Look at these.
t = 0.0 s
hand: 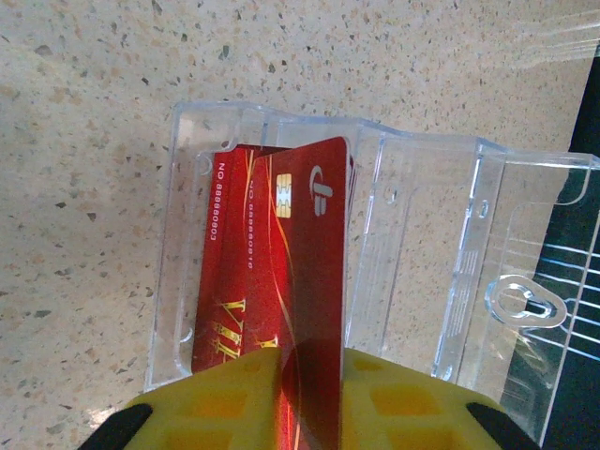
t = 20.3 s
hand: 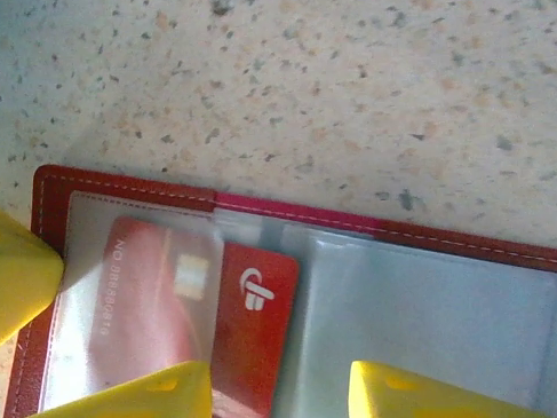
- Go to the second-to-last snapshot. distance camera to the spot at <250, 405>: 6cm
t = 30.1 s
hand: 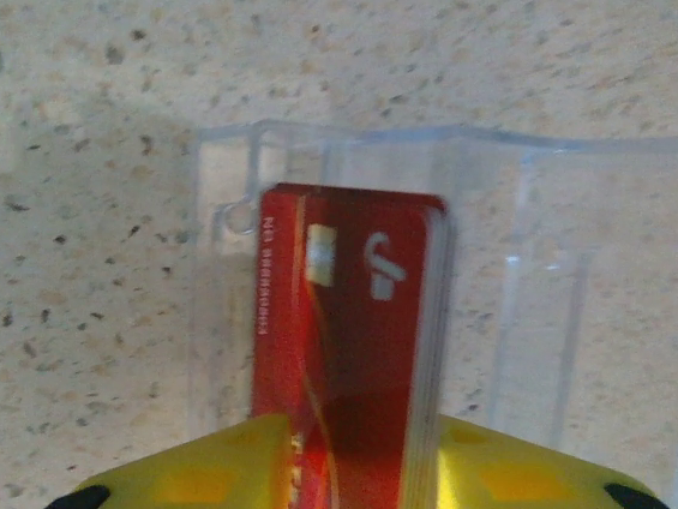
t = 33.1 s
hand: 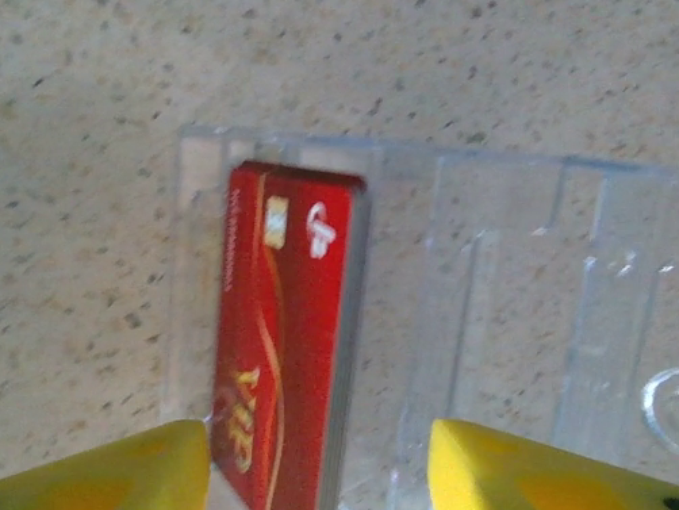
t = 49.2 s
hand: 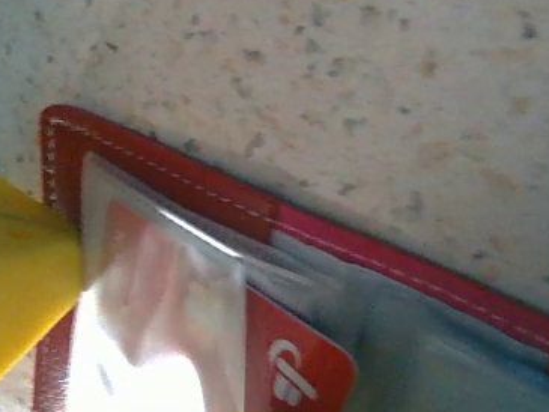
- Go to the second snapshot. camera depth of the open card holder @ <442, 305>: 10cm
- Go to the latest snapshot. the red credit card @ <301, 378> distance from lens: 9cm
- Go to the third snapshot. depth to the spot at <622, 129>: 16cm
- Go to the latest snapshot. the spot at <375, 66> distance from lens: 8cm
